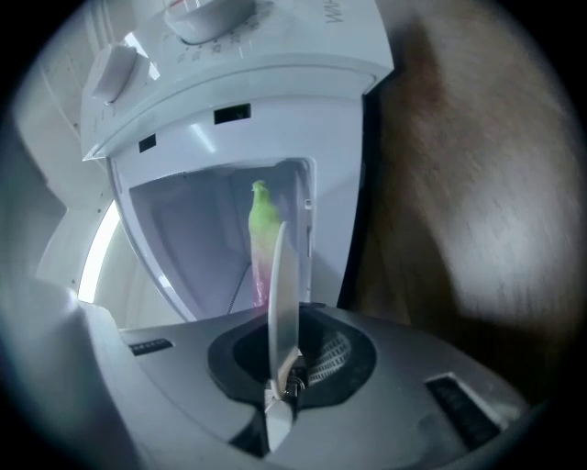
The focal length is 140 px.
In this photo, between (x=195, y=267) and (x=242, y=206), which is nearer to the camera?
(x=195, y=267)

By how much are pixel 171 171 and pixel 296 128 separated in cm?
9.7

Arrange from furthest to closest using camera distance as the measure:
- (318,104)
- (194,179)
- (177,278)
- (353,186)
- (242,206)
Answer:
(242,206)
(194,179)
(177,278)
(353,186)
(318,104)

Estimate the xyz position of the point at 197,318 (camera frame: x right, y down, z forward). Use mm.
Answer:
(-145, 129, 162)

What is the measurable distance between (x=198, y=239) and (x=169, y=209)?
7.3 cm

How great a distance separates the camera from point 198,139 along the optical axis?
2.71 inches

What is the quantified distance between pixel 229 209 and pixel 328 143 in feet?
0.94

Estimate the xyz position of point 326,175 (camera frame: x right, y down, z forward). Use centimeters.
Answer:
(2.1, -3.7, 8.6)

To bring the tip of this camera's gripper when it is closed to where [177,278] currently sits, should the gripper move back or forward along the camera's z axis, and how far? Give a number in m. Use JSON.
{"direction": "forward", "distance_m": 0.031}

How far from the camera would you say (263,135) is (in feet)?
0.24

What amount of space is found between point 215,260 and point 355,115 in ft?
0.93

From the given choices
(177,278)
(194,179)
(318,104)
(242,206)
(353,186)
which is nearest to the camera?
(318,104)

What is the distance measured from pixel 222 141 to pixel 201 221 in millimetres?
172

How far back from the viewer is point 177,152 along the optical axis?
0.07m

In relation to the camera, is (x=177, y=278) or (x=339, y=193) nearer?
(x=339, y=193)

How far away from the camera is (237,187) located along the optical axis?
11.98 inches

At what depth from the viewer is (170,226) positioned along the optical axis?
0.434ft

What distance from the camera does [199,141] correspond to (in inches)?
2.75

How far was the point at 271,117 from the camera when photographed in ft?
0.21

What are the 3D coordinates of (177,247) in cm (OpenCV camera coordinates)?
(-14.7, 2.0, 14.3)

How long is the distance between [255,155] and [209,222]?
199 mm

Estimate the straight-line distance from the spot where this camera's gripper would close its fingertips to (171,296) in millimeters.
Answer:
165

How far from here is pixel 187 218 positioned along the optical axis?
0.17 m

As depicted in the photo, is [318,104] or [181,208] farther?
[181,208]

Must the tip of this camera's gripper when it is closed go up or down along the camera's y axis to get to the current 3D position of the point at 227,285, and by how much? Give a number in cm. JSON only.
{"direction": "down", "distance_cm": 6.2}

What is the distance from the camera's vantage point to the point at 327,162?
81 mm

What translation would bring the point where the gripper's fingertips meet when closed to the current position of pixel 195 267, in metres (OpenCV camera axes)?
(-0.140, 0.000, 0.071)
